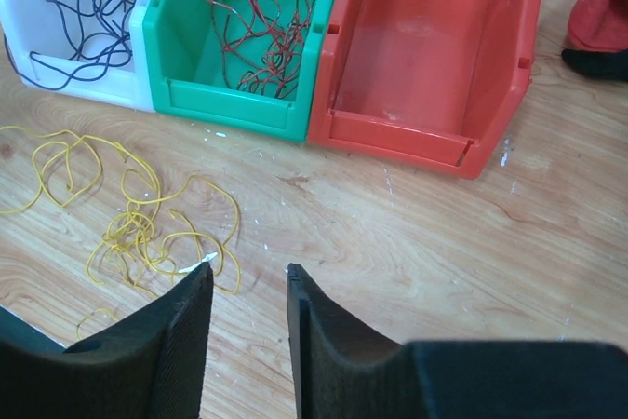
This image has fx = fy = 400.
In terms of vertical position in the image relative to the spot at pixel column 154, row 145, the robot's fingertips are further down.
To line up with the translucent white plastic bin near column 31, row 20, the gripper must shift left.
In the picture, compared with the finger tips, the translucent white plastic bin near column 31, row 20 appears higher.
